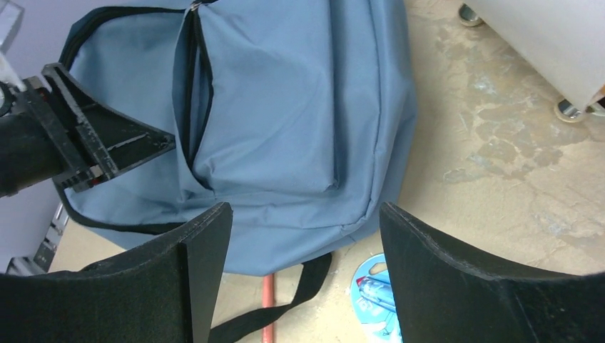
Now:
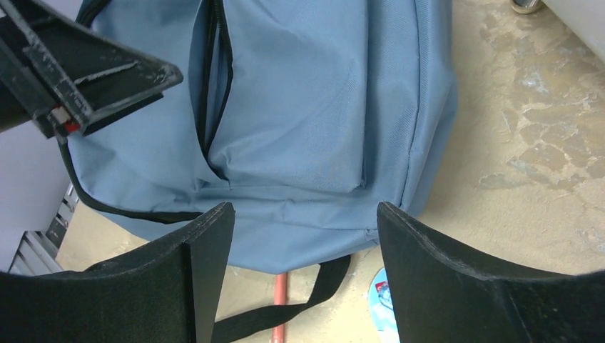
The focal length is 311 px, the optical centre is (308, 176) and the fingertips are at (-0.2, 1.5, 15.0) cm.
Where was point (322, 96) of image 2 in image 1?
[295, 106]
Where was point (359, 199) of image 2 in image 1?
[334, 198]
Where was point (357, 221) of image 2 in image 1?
[333, 219]
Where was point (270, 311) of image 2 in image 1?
[259, 314]
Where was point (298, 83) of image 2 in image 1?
[273, 96]
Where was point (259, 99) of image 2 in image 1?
[238, 113]
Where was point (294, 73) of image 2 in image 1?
[269, 88]
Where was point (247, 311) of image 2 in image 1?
[238, 316]
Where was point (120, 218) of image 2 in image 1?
[110, 232]
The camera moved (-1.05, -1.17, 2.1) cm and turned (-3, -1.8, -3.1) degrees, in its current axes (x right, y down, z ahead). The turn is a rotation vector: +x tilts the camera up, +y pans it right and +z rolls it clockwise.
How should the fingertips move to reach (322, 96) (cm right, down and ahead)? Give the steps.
In image 1: (295, 106)
Lens distortion: small
Corrected for the turn = (295, 106) rotated by (3, 1.8, 3.1) degrees = (309, 88)
Disparity in x = 309 - 322 = -13 px
Pixels from centre = 309 - 308 = 1 px
Depth = (focal length * move right - pixels from centre * move ahead) / disparity = (311 * (-1.05) - 1 * 2.1) / (-13) = (-326.55 - 2.1) / (-13) = -328.65 / (-13) = 25.3 cm
Right of the camera = (x - centre x) * depth / focal length = (322 - 308) * 25.3 / 311 = 1.1 cm
Down from the camera = (y - centre y) * depth / focal length = (96 - 176) * 25.3 / 311 = -6.5 cm
From the fingertips = (right, down, depth) - fingertips = (1.1, -6.5, 25.3) - (-0.2, 1.5, 15.0) = (1.3, -8.0, 10.3) cm
Between the fingers? no
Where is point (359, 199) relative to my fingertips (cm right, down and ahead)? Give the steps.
In image 1: (334, 198)
Lens distortion: small
Corrected for the turn = (334, 198) rotated by (3, 1.8, 3.1) degrees = (343, 183)
Disparity in x = 343 - 359 = -16 px
Pixels from centre = 343 - 308 = 35 px
Depth = (focal length * move right - pixels from centre * move ahead) / disparity = (311 * (-1.05) - 35 * 2.1) / (-16) = (-326.55 - 73.5) / (-16) = -400.05 / (-16) = 25.0 cm
Right of the camera = (x - centre x) * depth / focal length = (359 - 308) * 25.0 / 311 = 4.1 cm
Down from the camera = (y - centre y) * depth / focal length = (199 - 176) * 25.0 / 311 = 1.8 cm
From the fingertips = (right, down, depth) - fingertips = (4.1, 1.8, 25.0) - (-0.2, 1.5, 15.0) = (4.3, 0.3, 10.0) cm
Between the fingers? no
